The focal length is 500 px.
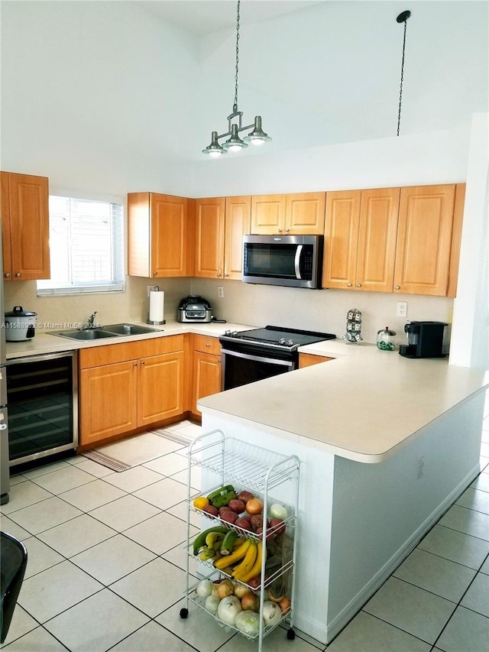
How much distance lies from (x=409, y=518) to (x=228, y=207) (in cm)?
303

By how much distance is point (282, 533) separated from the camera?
2.12 metres

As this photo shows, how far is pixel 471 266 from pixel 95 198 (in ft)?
10.00

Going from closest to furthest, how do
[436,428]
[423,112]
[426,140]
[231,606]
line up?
[231,606]
[436,428]
[426,140]
[423,112]

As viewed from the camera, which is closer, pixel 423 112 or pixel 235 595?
pixel 235 595

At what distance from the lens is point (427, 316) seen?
382cm

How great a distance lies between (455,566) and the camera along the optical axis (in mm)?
2639

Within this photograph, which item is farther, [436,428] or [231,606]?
[436,428]

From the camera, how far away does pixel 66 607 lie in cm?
225

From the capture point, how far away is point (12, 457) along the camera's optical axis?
3459mm

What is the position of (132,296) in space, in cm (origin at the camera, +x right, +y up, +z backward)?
(-106, 28, -478)

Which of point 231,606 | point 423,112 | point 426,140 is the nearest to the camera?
point 231,606

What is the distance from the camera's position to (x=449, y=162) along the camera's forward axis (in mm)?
3508

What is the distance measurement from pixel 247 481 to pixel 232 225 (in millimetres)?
3030

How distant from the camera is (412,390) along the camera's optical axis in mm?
2676

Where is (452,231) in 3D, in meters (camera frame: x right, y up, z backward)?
(1.41, 0.64, -3.41)

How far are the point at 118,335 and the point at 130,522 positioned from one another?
168 cm

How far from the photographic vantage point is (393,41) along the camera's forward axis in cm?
401

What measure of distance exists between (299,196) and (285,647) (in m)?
3.15

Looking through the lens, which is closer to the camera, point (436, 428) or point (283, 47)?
point (436, 428)

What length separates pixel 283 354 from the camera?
3.91m

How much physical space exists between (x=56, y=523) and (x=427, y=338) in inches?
105

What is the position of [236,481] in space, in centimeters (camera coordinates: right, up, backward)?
(-4, -69, -224)
